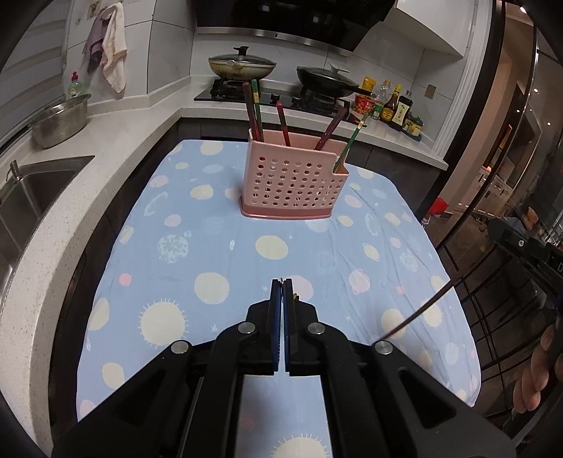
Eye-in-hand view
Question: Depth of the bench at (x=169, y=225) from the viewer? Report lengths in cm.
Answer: 33.0 centimetres

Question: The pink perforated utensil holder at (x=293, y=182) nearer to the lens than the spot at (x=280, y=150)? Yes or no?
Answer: no

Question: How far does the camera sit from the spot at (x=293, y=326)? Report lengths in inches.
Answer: 3.3 inches

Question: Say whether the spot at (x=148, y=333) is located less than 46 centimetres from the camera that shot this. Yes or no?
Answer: yes

